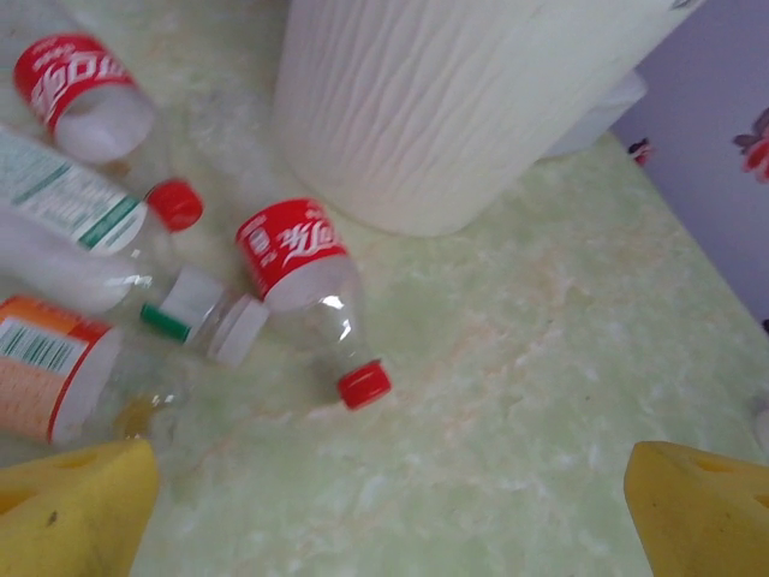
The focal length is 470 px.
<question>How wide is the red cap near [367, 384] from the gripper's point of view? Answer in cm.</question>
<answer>2.0 cm.</answer>
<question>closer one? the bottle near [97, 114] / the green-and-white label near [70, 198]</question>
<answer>The green-and-white label.</answer>
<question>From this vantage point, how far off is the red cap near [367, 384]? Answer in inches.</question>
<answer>10.5 in.</answer>
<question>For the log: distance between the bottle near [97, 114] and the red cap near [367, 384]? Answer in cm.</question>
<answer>22.5 cm.</answer>
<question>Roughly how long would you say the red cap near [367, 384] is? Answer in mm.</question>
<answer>29 mm.</answer>
